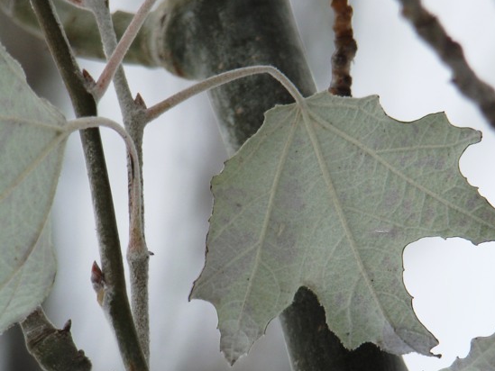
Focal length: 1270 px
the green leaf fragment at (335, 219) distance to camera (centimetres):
28
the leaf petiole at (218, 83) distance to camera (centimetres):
27
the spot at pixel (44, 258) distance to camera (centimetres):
24
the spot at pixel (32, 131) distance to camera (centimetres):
24
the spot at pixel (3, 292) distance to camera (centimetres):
24
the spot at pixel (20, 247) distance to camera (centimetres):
24
